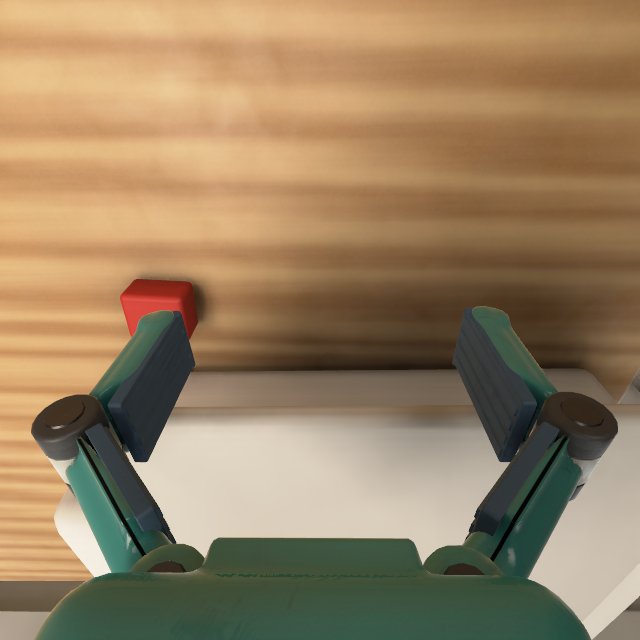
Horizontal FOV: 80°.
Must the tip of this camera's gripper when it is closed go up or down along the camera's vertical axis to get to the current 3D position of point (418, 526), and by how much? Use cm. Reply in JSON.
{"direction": "down", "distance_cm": 10.0}

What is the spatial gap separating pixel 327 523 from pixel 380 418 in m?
0.079

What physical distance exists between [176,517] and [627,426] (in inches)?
8.14

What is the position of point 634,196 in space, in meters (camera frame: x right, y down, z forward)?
(0.206, -0.081, 0.247)

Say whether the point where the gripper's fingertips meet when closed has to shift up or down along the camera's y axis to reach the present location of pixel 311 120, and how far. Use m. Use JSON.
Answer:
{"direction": "up", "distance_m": 0.124}

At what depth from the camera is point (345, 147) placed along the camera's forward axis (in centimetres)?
23.3

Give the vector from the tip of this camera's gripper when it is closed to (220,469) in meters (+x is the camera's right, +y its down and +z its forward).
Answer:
(-0.045, 0.061, 0.031)

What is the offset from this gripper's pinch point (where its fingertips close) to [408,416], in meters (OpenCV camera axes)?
(0.035, 0.033, 0.015)

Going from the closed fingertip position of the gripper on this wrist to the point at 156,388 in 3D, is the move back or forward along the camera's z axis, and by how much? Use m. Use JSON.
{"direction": "back", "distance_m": 0.025}

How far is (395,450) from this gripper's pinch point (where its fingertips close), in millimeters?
62

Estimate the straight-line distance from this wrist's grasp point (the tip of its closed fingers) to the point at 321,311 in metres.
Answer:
0.165

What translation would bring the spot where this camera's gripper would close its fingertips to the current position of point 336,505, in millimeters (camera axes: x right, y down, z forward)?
(7, 84, 46)

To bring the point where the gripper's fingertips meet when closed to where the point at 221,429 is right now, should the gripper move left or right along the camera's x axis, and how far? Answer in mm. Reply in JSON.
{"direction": "left", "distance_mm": 41}

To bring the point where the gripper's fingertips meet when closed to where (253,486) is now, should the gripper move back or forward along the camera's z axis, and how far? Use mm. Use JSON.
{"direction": "forward", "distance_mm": 38}

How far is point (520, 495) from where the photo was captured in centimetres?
7.2

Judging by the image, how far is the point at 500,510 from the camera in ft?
0.230

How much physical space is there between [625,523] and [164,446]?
225mm

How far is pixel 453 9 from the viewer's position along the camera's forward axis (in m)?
0.195

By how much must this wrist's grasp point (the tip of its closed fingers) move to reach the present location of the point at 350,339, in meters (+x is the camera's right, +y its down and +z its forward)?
(0.025, 0.011, 0.180)

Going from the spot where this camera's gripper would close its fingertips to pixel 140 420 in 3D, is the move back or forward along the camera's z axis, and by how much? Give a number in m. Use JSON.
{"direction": "back", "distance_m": 0.034}
